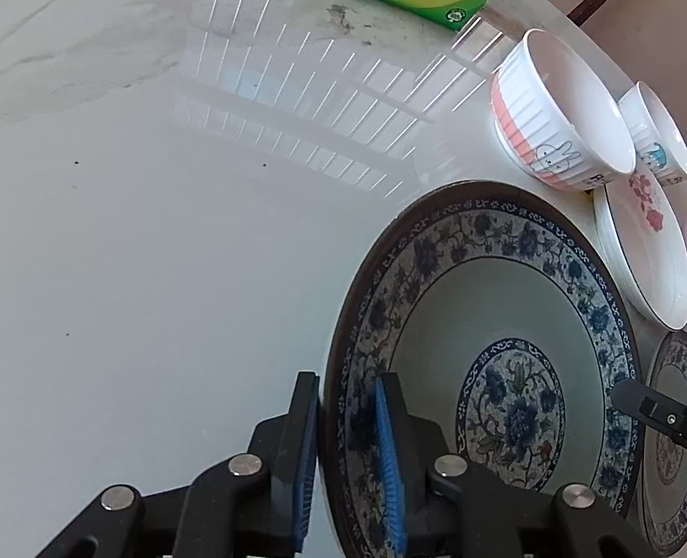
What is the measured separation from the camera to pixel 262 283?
0.164 metres

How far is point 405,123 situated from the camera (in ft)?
0.740

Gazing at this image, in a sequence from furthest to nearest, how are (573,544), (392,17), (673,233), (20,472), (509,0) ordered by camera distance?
(509,0), (673,233), (392,17), (20,472), (573,544)

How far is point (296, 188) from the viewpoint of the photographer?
0.183 metres

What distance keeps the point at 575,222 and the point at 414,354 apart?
0.205 meters

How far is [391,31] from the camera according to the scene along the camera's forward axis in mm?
252

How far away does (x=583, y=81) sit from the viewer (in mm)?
253

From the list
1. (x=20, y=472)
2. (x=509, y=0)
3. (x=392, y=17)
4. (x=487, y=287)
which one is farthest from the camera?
(x=509, y=0)

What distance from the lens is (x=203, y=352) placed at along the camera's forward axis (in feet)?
0.481

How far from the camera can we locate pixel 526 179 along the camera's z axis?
0.261m

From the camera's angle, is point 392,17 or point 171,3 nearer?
point 171,3

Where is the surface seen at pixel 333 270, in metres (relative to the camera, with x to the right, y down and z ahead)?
(-0.004, -0.004, 0.179)

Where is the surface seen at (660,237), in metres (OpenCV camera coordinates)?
(0.315, -0.040, 0.329)

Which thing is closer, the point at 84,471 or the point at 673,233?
the point at 84,471

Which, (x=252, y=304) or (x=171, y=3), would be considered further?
(x=171, y=3)

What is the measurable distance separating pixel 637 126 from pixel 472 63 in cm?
18.5

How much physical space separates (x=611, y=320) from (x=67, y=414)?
0.260 meters

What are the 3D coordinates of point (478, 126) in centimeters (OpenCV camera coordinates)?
(9.0, -10.2, 25.5)

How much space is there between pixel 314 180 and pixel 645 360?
292 millimetres

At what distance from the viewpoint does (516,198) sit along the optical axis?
0.176 m

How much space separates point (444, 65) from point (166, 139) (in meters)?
0.200

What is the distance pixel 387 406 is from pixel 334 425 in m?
0.018

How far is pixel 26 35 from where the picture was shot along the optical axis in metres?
0.143
